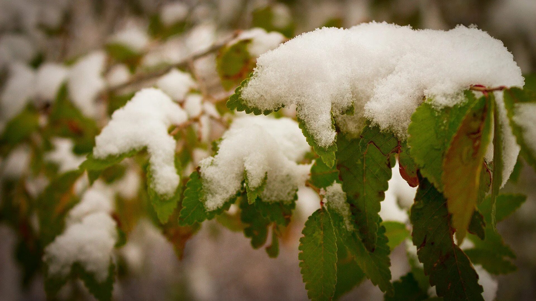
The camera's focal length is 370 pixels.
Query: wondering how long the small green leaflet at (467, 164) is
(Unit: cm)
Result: 4.8 centimetres
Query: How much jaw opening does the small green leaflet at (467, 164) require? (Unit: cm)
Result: 1.7 centimetres
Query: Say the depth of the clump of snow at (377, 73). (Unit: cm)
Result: 15.2 centimetres
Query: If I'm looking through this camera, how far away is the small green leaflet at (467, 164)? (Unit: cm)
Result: 11.9 centimetres
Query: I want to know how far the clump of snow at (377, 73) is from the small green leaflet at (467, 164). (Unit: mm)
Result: 52 millimetres
